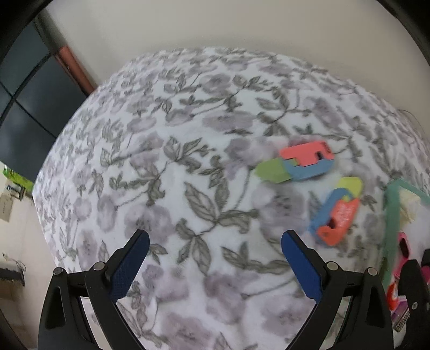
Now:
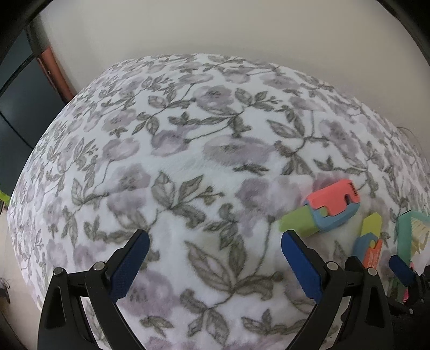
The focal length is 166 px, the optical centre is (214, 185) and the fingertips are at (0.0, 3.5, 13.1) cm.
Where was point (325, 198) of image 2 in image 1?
[296, 152]
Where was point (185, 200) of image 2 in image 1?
[186, 154]
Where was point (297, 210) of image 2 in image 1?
[271, 160]
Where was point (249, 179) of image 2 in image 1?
[235, 139]
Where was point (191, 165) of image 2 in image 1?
[193, 131]
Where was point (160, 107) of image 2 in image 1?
[173, 92]
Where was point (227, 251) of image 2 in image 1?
[214, 189]
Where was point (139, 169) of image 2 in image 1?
[156, 136]
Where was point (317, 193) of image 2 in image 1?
[289, 148]
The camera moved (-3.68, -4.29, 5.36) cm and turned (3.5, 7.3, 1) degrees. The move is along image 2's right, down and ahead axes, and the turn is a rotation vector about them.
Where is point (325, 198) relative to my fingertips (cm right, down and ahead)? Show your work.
In image 1: (296, 152)
Lens distortion: too large to triangulate
Estimated depth ≈ 13.7 cm
Right of the camera ≈ 11.0 cm
Down from the camera ≈ 1.4 cm
Offset = (right, down, depth) - fingertips = (11.0, 1.4, 13.7) - (0.0, 3.5, 13.1) = (11.0, -2.1, 0.6) cm
Between the fingers? no
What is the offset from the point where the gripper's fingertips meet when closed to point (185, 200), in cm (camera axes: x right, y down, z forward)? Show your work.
In image 1: (186, 154)
Lens distortion: small
Corrected for the turn = (186, 154) rotated by (-3.5, -7.3, -1) degrees = (164, 164)
Disparity in y = 164 - 200 = -36 px
Pixels from centre = 164 - 185 = -21 px
Depth = (focal length * move down - pixels from centre * move ahead) / disparity = (166 * (-4.29) - (-21) * 5.36) / (-36) = (-712.14 - (-112.56)) / (-36) = -599.58 / (-36) = 16.7 cm
Right of the camera = (x - centre x) * depth / focal length = (185 - 214) * 16.7 / 166 = -2.9 cm
Down from the camera = (y - centre y) * depth / focal length = (200 - 185) * 16.7 / 166 = 1.5 cm
Offset = (right, down, depth) - fingertips = (-2.9, 1.5, 16.7) - (0.0, 3.5, 13.1) = (-2.9, -2.0, 3.6) cm
Between the fingers? no
